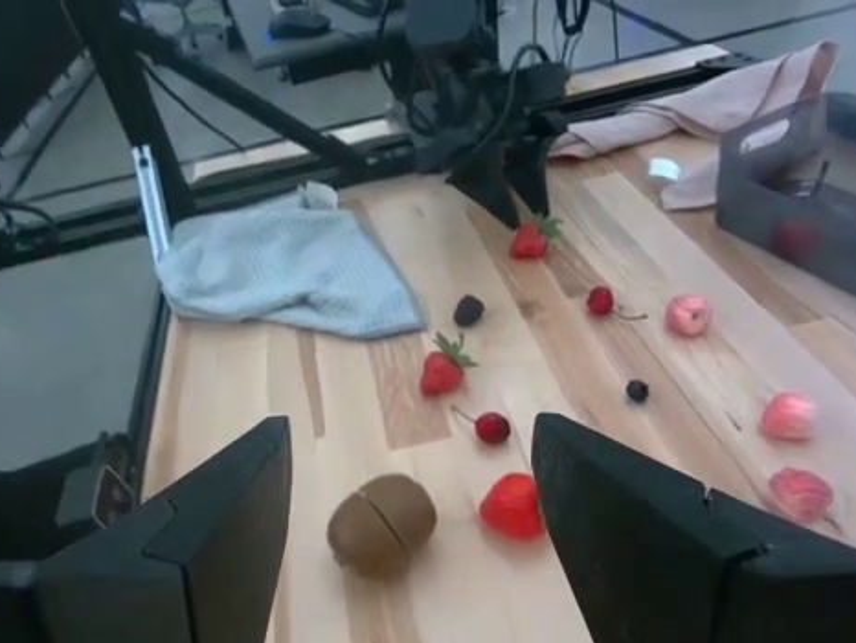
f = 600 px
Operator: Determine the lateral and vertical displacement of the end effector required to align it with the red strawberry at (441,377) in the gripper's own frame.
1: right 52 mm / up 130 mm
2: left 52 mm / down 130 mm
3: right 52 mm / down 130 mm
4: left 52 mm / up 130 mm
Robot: 3
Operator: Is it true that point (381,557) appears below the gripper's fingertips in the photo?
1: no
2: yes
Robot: 2
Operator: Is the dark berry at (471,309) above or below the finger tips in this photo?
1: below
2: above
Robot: 2
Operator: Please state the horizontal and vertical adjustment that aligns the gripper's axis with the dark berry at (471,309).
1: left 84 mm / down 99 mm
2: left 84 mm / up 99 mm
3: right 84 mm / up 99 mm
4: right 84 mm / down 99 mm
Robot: 4
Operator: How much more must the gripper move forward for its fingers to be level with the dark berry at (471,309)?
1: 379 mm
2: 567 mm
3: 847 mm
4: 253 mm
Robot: 1
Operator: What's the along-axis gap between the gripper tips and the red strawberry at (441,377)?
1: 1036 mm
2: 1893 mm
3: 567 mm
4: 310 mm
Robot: 4
